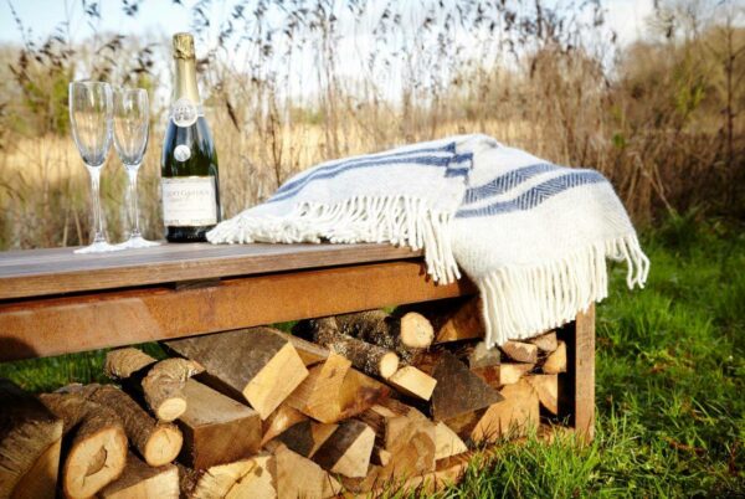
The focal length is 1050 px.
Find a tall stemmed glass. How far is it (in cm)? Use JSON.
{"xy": [92, 144], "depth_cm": 145.0}
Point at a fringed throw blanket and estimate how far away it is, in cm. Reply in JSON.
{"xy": [465, 225], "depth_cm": 147.1}
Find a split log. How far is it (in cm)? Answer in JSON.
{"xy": [247, 364], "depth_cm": 135.8}
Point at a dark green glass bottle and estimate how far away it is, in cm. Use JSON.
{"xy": [188, 158], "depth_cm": 169.3}
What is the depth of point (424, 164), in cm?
157.0
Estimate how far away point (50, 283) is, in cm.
118.6
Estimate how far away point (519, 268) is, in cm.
144.7
